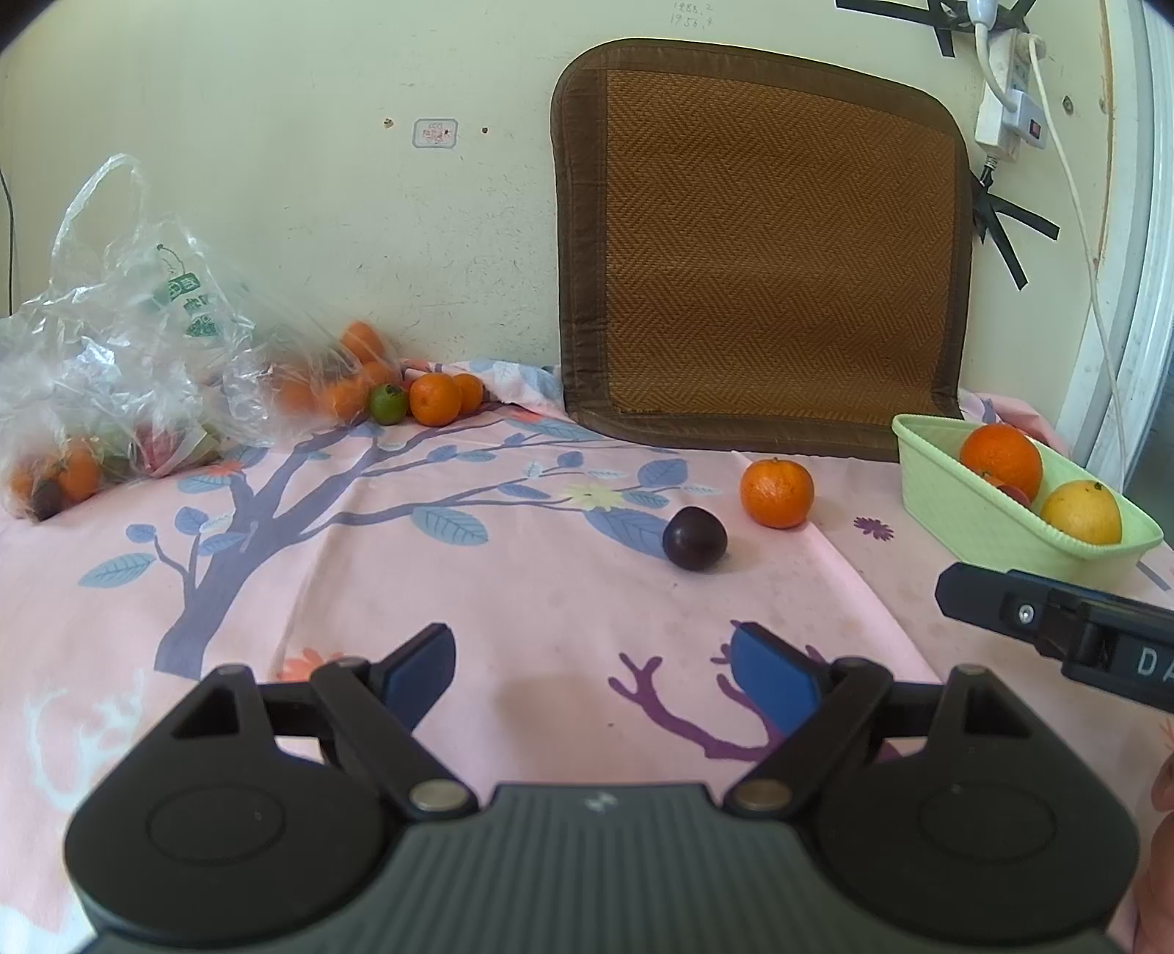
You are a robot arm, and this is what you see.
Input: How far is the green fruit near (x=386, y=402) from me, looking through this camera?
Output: roughly 35.2 cm
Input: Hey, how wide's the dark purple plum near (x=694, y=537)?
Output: roughly 2.9 cm
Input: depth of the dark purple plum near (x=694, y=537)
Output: roughly 23.1 cm
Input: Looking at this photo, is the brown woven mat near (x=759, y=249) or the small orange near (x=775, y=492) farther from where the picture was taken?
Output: the brown woven mat
